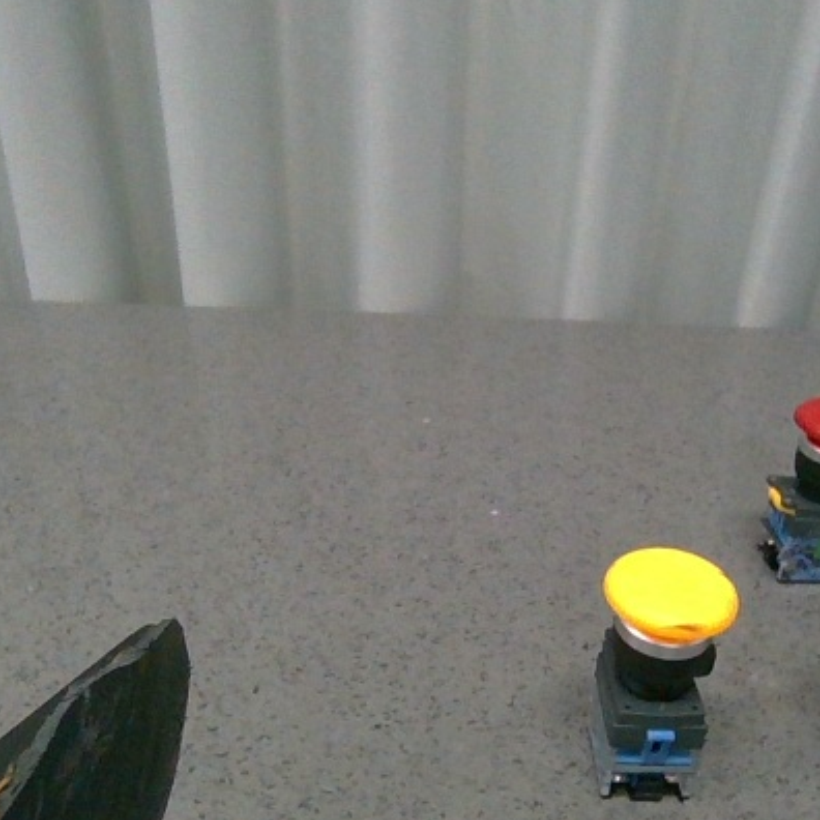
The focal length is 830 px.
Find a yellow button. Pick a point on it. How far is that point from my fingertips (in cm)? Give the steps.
Where the fingertips would meet: at (510, 639), depth: about 10.2 cm
Yellow button: at (671, 597), depth: about 23.6 cm
Forward = object depth - fingertip depth = 23.6 - 10.2 = 13.4 cm
Right of the fingertips: about 5.8 cm
Down from the fingertips: about 1.6 cm
Distance = sqrt(forward^2 + right^2 + down^2) = sqrt(13.4^2 + 5.8^2 + 1.6^2) = 14.7 cm
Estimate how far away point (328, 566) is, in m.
0.369
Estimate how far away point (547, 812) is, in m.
0.260
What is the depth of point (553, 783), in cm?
26.9
